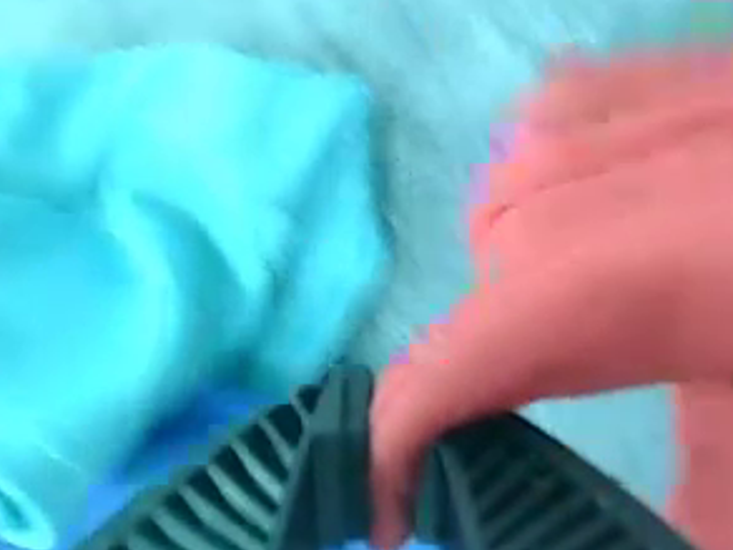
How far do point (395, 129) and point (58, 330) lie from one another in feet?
0.295

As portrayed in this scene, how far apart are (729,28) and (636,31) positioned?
0.067ft

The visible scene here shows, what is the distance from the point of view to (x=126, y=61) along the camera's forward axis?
0.289m

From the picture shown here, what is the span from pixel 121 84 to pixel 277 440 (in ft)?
0.596

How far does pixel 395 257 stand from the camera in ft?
0.874

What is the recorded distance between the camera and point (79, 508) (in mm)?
213

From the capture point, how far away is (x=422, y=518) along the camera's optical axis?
127mm

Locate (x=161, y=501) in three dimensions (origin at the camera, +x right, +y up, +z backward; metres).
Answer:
(-0.019, -0.021, -0.109)

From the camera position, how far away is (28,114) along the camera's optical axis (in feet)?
0.899

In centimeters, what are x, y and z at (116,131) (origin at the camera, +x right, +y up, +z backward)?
(-6.0, 3.4, -27.5)

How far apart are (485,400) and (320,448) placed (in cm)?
2.0

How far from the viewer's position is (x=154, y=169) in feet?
0.828

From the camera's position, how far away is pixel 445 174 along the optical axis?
264mm

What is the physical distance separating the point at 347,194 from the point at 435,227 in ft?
0.074

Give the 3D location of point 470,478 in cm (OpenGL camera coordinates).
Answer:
(1.1, -2.0, -11.5)

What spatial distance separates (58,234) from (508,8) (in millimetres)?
115

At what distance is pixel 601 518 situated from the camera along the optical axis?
0.106 metres

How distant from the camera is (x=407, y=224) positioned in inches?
10.49

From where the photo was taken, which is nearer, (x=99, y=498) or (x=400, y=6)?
(x=99, y=498)

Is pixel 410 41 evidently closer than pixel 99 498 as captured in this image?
No
